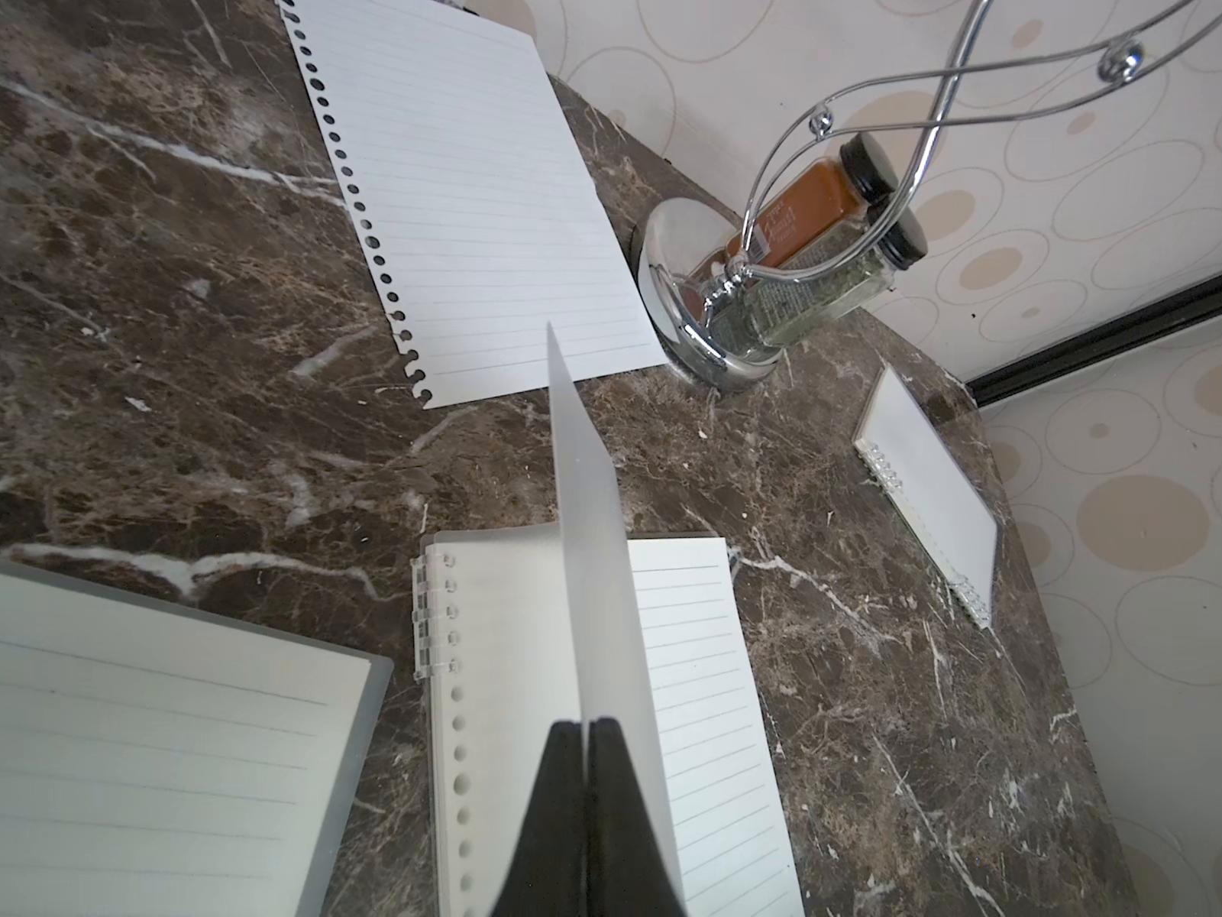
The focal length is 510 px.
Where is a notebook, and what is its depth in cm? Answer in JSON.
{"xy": [899, 444], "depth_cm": 49.3}
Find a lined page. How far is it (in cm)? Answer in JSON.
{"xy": [491, 250], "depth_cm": 28.8}
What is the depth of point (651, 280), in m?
0.347
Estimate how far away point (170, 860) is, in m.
0.141
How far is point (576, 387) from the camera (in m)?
0.291
